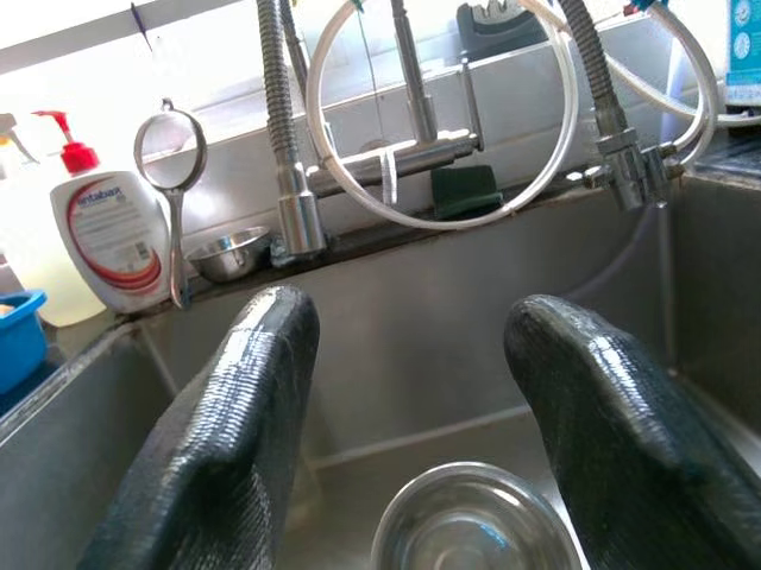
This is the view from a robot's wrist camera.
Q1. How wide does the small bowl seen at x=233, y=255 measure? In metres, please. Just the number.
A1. 0.075

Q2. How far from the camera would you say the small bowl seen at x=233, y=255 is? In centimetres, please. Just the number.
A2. 45.6

